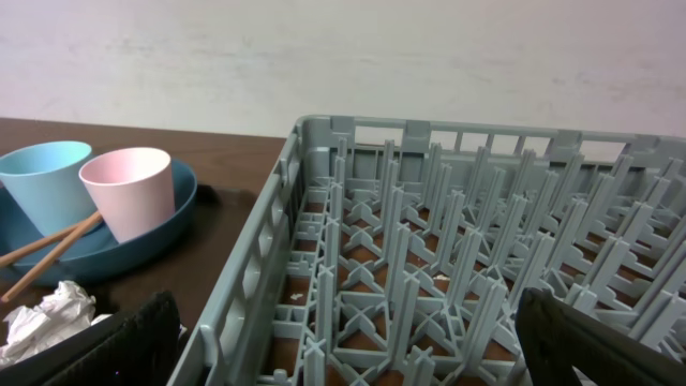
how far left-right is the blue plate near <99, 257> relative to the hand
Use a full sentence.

I need to move sideways to line up with the blue plate near <99, 257>, and the move is 198 millimeters left.

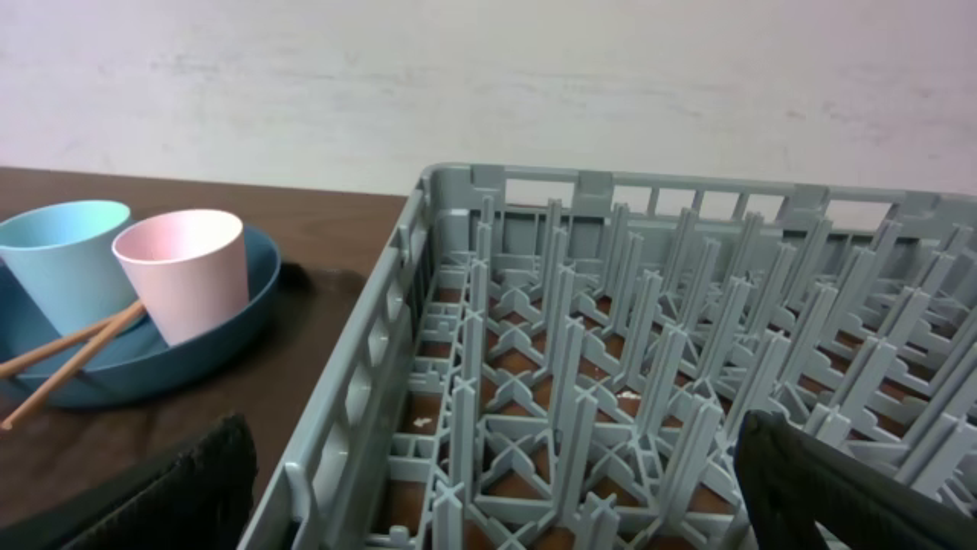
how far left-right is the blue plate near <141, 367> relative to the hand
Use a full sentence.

I need to move sideways to line up with the blue plate near <141, 367>, and the move is 198 millimeters left.

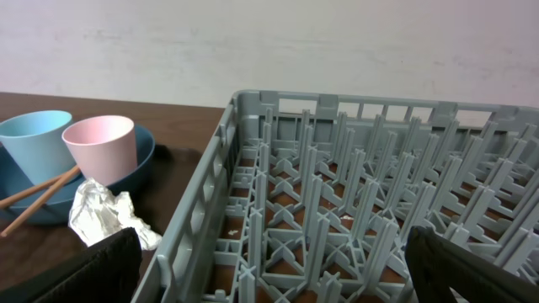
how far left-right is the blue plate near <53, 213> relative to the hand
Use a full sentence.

I need to move sideways to line up with the blue plate near <53, 213>, and the move is 222 millimeters left.

